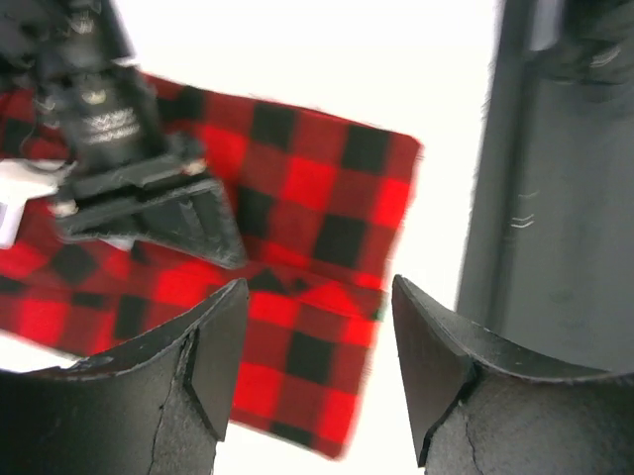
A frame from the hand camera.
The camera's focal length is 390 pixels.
Tell me the distance from the viewpoint to the spot at column 381, row 45. Use a full sentence.
From the lens, the spot at column 381, row 45 is about 35.0 cm away.

In three-dimensional space, how far apart are the spot at column 381, row 45 and the spot at column 139, row 377? Use a full sentence.
The estimated distance from the spot at column 139, row 377 to the spot at column 381, row 45 is 35.8 cm.

In this photo, does the spot at column 336, row 352 lie less than 20 cm from the point the shot was taken from? Return a boolean.
False

What's the camera depth reading for the spot at column 10, row 249? Use a full sentence.
Looking through the camera, the spot at column 10, row 249 is about 33.8 cm away.

Is the spot at column 389, row 228 nearer the camera than the spot at column 139, row 377, or is it the reverse? Use a full sentence.
Of the spot at column 139, row 377 and the spot at column 389, row 228, the one nearer the lens is the spot at column 139, row 377.

Roughly how far is the spot at column 385, row 59 from the spot at column 41, row 270 in the actual scene? Use a full sentence.
Going straight from the spot at column 385, row 59 to the spot at column 41, row 270 covers 35.8 cm.

Looking at this photo, what's the depth of the spot at column 385, row 59? Use a full sentence.
From where the picture was taken, the spot at column 385, row 59 is about 34.8 cm away.

